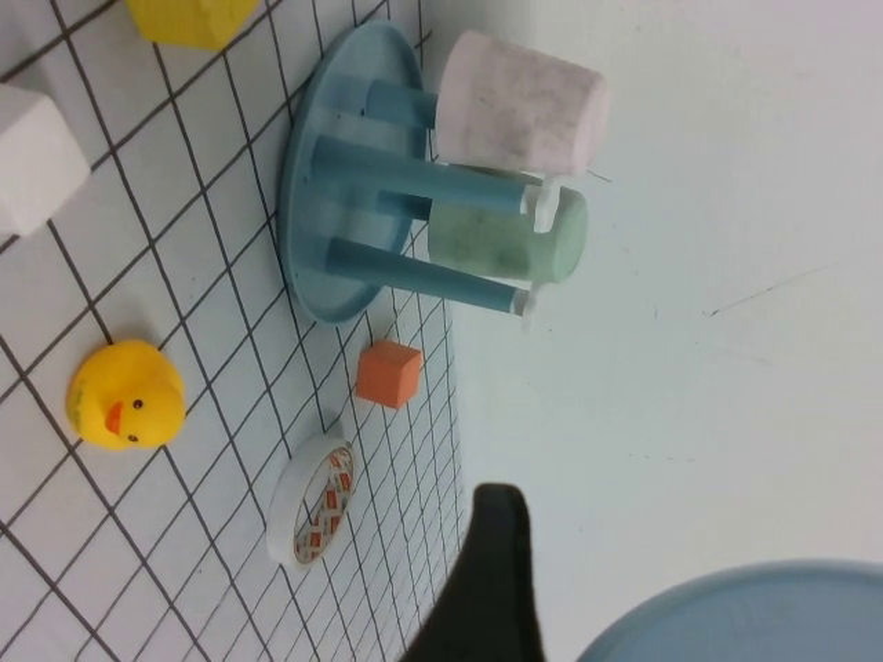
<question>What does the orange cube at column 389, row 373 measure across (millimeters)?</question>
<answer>around 50 millimeters</answer>
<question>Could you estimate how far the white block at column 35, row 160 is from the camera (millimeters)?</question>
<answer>around 266 millimeters</answer>
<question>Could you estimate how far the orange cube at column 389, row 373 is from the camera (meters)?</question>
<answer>around 0.620 meters</answer>
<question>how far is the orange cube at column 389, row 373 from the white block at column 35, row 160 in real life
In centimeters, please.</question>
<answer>around 37.4 centimeters</answer>
